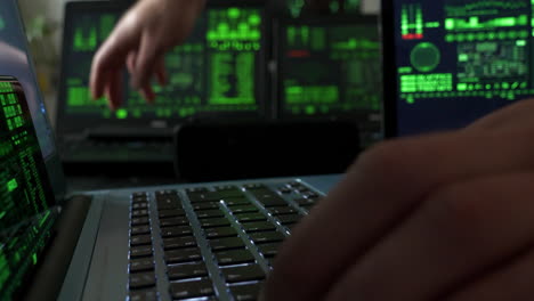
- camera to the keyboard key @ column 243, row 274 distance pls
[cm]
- 25.7 cm.
